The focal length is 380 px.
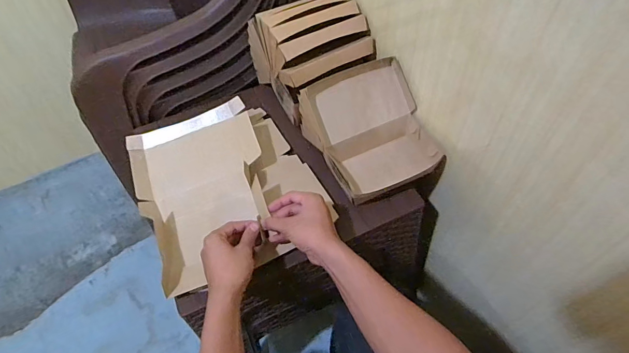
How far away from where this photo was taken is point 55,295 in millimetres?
1282

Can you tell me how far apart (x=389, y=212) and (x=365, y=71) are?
26.4cm

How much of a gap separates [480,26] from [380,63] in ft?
0.746

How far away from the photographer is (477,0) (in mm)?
483

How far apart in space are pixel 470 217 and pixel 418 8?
0.371 meters

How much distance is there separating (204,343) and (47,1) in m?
1.212

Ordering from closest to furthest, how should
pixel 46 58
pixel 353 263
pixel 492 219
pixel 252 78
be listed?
pixel 353 263
pixel 492 219
pixel 252 78
pixel 46 58

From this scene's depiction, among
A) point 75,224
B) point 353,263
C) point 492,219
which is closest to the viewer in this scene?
point 353,263

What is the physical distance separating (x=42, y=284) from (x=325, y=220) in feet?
4.081

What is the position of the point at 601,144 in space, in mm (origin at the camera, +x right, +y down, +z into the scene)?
(309, -34, 410)

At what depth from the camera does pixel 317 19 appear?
2.299ft

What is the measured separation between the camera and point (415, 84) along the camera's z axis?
26.68 inches

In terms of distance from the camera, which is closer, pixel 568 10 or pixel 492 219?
pixel 568 10

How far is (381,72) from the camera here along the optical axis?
70.1 cm

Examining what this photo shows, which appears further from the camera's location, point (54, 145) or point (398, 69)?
point (54, 145)

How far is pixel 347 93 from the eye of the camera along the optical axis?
2.286ft

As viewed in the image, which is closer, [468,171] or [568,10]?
[568,10]

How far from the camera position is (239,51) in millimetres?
860

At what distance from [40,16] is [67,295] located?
0.896m

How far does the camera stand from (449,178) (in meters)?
0.707

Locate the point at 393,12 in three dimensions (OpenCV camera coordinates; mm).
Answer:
(136, -281, 654)

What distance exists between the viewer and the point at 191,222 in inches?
25.91

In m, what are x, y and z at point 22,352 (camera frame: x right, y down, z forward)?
(-0.903, 0.546, 1.179)
